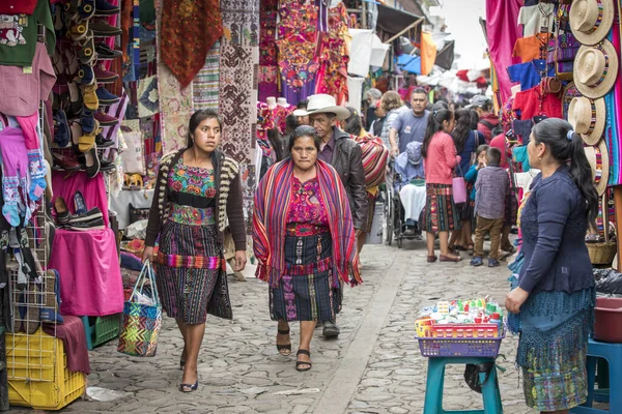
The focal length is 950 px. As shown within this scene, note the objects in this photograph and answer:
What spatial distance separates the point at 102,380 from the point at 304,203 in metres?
1.91

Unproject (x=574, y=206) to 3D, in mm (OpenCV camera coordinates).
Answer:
(1320, -3, 4742)

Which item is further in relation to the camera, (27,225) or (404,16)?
(404,16)

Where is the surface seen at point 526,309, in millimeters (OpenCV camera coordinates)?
(1103, 529, 4859)

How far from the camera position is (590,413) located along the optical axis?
17.3 feet

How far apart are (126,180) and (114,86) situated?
270 centimetres

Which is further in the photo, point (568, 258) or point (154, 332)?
point (154, 332)

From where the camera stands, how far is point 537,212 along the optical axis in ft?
15.8

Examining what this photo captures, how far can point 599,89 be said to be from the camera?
6848mm

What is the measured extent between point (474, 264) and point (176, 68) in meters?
4.55

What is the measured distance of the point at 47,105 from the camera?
6148 millimetres

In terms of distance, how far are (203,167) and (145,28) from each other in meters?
4.29

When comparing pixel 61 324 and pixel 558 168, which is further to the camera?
pixel 61 324

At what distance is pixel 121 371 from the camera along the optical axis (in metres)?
6.95

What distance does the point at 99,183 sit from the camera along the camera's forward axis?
6906 millimetres

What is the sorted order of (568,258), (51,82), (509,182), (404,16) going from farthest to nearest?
(404,16), (509,182), (51,82), (568,258)

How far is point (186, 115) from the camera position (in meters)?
10.4

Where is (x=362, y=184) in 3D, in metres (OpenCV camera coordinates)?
(0.43, -0.19, 7.92)

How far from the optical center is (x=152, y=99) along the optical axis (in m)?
10.3

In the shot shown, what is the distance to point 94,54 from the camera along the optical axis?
21.6ft

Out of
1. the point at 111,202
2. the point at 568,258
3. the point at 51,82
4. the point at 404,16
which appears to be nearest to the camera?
the point at 568,258

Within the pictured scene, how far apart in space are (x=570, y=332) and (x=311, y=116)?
12.7ft

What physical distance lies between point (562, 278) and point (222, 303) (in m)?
2.69
